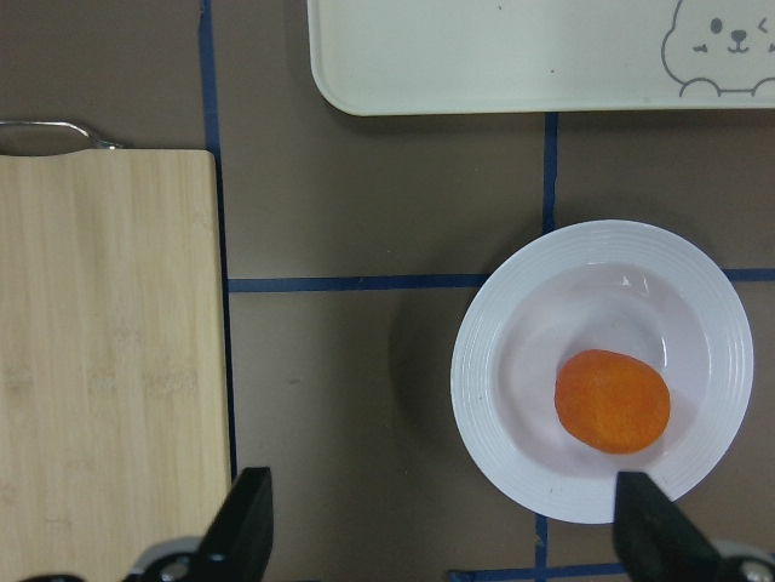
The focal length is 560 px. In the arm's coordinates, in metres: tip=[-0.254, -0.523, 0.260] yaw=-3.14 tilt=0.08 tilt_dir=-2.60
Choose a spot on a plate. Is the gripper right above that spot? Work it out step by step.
Plate: at (618, 285)
Going straight down, the gripper lands at: (387, 344)
Gap right in the image ≈ 0.168 m
Gap up in the image ≈ 0.042 m
Image right, in the arm's axes = (cos(yaw), sin(yaw)) = (cos(-3.14), sin(-3.14)) = (-1.000, -0.002)
Image up, in the arm's axes = (-sin(yaw), cos(yaw)) = (0.002, -1.000)
Move = gap right · image right + gap up · image up = 0.168 · (-1.000, -0.002) + 0.042 · (0.002, -1.000) = (-0.168, -0.042) m
New position = tip + move = (-0.254, -0.523) + (-0.168, -0.042) = (-0.422, -0.565) m
Distance to move = √((-0.168)² + (-0.042)²) = 0.173 m
Lined up (within 0.02 m)? 0.173 ≥ 0.02, so no
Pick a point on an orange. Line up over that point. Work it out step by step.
Orange: at (612, 399)
Going straight down, the gripper lands at: (387, 344)
Gap right in the image ≈ 0.142 m
Gap up in the image ≈ -0.029 m
Image right, in the arm's axes = (cos(yaw), sin(yaw)) = (cos(-3.14), sin(-3.14)) = (-1.000, -0.002)
Image up, in the arm's axes = (-sin(yaw), cos(yaw)) = (0.002, -1.000)
Move = gap right · image right + gap up · image up = 0.142 · (-1.000, -0.002) + (-0.029) · (0.002, -1.000) = (-0.142, 0.029) m
New position = tip + move = (-0.254, -0.523) + (-0.142, 0.029) = (-0.396, -0.494) m
Distance to move = √((-0.142)² + 0.029²) = 0.145 m
Lined up before the move (within 0.02 m)? 0.145 ≥ 0.02, so no
